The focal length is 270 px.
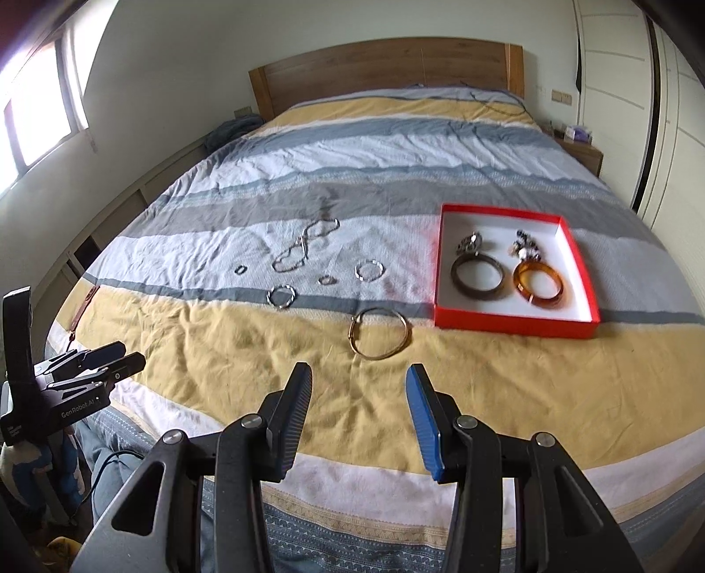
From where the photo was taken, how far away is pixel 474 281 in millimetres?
331

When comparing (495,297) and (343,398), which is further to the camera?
(495,297)

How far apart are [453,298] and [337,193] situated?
0.356 m

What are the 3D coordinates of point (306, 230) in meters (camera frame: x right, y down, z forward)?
(-0.092, -0.125, 0.469)

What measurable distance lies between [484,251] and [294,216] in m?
0.354

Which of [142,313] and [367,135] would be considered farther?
[367,135]

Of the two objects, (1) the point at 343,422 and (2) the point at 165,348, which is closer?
(1) the point at 343,422

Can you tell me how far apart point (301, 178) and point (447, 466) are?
2.288 feet

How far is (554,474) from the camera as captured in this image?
0.050m

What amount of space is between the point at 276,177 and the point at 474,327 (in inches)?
26.45

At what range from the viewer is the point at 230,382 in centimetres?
28.1

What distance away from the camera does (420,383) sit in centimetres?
10.3

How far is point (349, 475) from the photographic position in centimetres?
20.3

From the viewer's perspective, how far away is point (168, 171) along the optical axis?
1.374 meters

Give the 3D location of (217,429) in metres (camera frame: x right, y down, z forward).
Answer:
(-0.154, 0.140, 0.242)

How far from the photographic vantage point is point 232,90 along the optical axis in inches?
57.72

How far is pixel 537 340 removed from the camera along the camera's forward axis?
0.261 metres

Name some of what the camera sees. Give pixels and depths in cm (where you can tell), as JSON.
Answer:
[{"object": "silver ring bracelet", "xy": [280, 295]}, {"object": "red box", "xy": [515, 324], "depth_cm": 25.6}, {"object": "chain", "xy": [304, 248]}, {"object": "gold bangle", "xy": [380, 333]}, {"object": "dark bangle", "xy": [476, 273]}, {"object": "nightstand", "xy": [581, 149]}]
